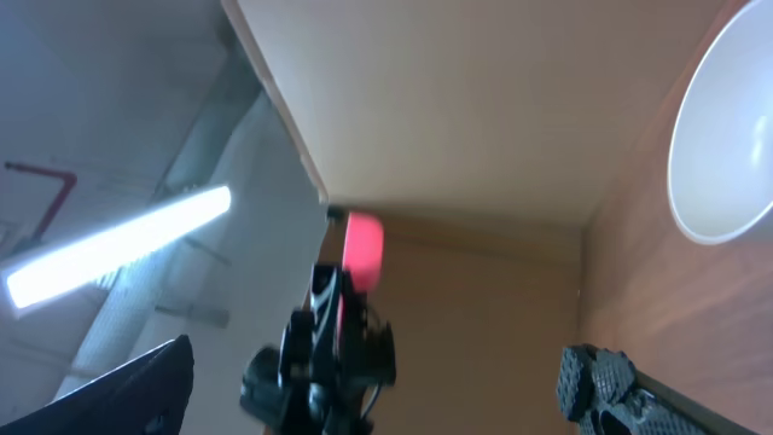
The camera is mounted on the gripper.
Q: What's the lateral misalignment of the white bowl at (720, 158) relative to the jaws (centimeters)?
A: right 28.5
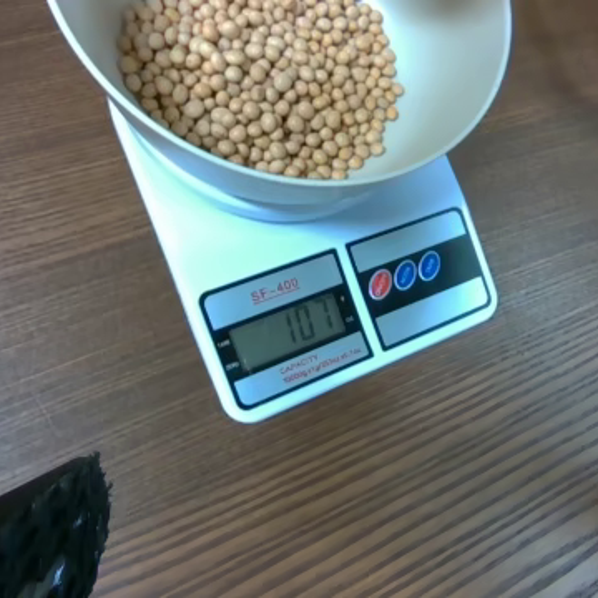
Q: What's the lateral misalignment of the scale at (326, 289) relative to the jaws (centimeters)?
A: left 2.1
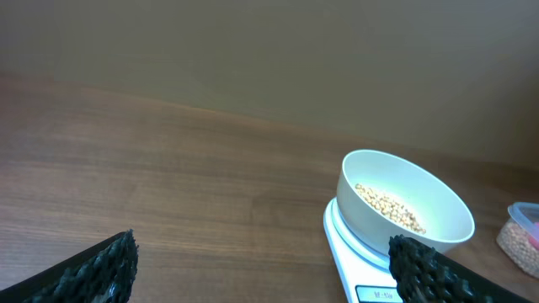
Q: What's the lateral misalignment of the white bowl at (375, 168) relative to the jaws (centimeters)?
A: right 15.9
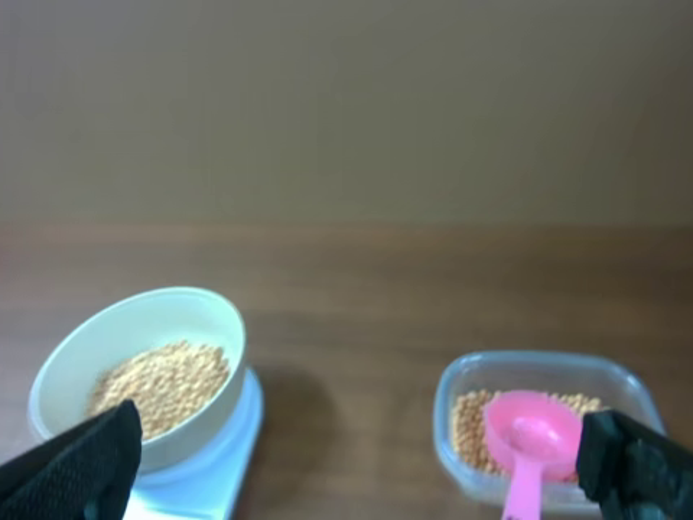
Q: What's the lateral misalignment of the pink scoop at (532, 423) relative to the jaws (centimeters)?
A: right 13.2
